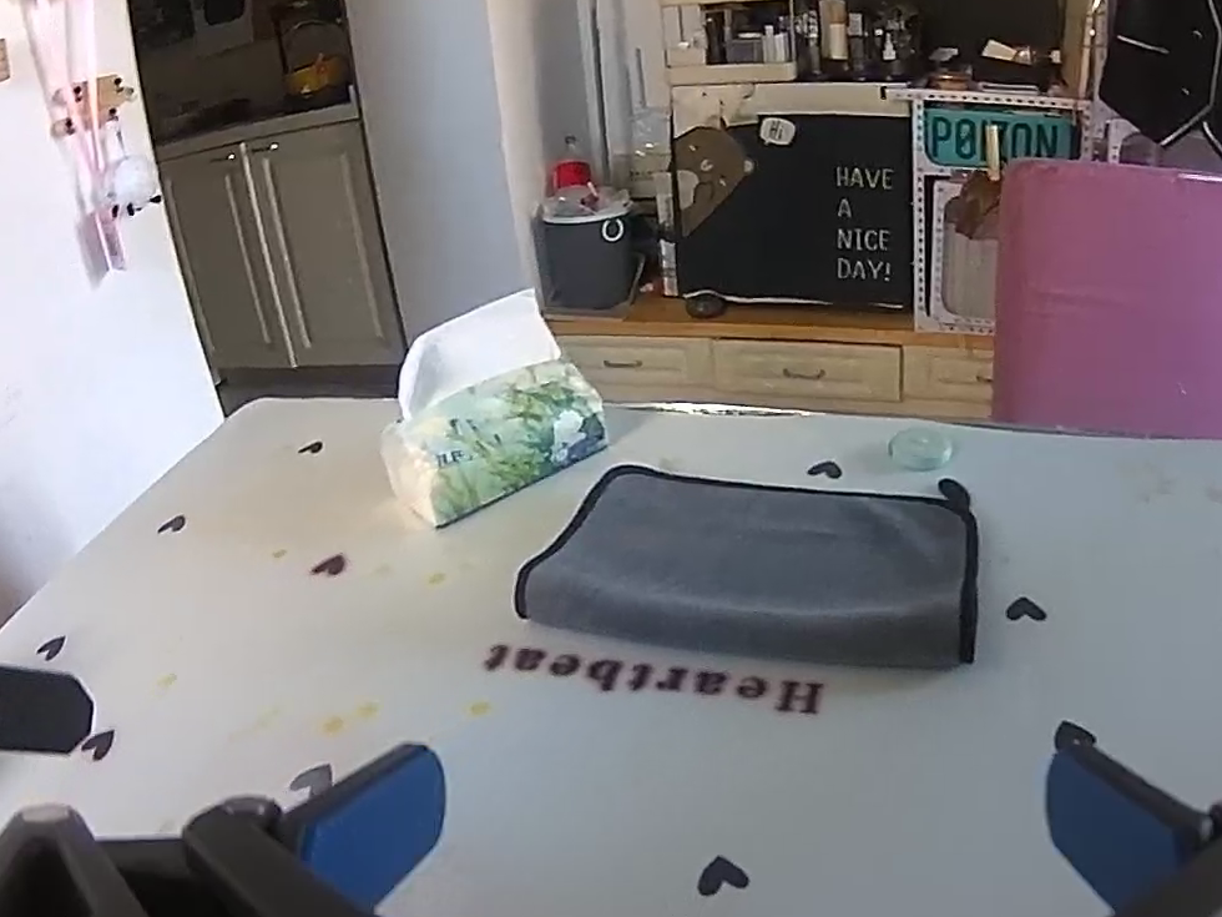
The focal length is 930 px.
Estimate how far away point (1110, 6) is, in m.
1.658
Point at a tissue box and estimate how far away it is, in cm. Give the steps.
Location: (508, 431)
Opposite edges: (393, 486), (593, 389)
Size in the image = √((593 − 393)² + (486 − 389)²) = 222 px
Physical size ≈ 18.8 cm
Distance = focal length × physical size / size in the image = 930 × 18.8 / 222 = 78.8 cm
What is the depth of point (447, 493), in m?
0.709
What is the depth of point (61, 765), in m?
0.502
